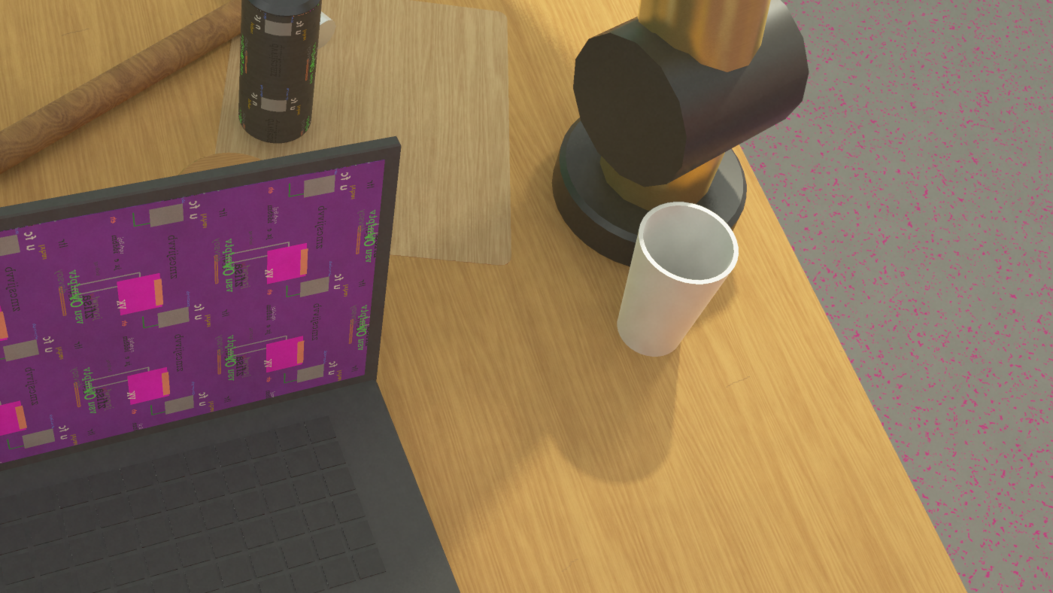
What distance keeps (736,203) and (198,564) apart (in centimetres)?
46.2

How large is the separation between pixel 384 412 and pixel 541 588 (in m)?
0.150

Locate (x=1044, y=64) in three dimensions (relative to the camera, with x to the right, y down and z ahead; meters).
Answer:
(0.883, -0.396, 2.381)

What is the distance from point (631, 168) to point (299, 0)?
24.7 cm

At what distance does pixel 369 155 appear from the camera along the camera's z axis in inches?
29.47

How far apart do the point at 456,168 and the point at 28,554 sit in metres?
0.414

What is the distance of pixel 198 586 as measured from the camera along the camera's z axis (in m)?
0.802

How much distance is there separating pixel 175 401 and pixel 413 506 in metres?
0.157

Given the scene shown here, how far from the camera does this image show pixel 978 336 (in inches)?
78.71

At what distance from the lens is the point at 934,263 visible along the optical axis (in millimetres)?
2065

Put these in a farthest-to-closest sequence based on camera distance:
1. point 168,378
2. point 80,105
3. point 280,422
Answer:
point 80,105
point 280,422
point 168,378

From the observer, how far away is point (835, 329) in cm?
195.8

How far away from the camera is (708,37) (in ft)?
2.885

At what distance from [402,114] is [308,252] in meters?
0.298

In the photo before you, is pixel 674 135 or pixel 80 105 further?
pixel 80 105

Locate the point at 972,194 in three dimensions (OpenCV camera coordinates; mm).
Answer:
(692, -158, 2165)

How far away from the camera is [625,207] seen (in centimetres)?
100.1

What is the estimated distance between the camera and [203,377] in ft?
2.729

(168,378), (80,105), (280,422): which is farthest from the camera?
(80,105)

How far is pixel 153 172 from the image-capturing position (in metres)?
0.985

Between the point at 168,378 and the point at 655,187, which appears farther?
the point at 655,187

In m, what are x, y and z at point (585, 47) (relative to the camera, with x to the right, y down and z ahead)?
(0.039, -0.166, 0.931)
